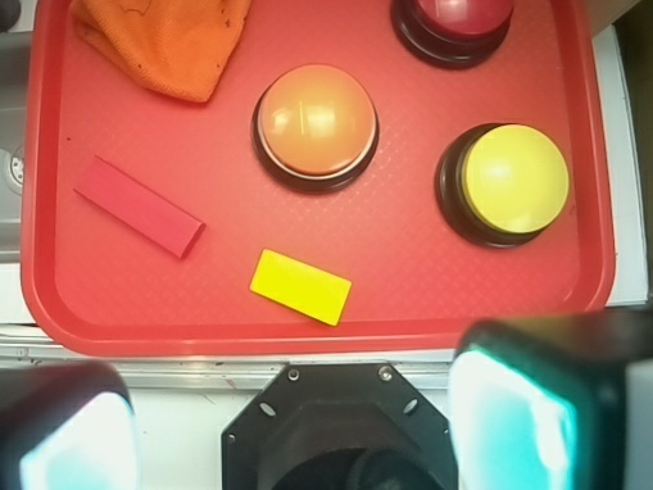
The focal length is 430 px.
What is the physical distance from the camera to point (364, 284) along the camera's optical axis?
12.72 inches

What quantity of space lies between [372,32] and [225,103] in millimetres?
133

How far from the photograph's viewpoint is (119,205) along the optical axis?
30.6cm

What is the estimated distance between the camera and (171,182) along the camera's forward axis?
0.32m

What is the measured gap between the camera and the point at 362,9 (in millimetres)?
340

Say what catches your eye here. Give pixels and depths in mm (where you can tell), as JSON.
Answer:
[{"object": "yellow wedge", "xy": [300, 285], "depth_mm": 311}, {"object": "red button", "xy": [453, 3], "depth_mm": 315}, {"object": "orange cloth", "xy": [171, 14], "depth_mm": 306}, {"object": "block", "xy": [139, 205], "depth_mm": 307}, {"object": "orange button", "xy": [316, 123], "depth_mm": 300}, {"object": "yellow button", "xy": [506, 184]}]

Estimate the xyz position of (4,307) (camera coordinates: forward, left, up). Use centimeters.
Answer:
(30.3, 24.9, -4.9)

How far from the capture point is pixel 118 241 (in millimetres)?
311

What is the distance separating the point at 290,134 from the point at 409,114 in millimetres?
101

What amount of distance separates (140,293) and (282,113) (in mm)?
170

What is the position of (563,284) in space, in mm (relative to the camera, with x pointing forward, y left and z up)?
(336, -186, -31)

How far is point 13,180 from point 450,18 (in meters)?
0.36

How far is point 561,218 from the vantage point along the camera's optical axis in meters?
0.34

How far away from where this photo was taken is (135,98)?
0.32m

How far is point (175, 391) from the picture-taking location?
308 mm
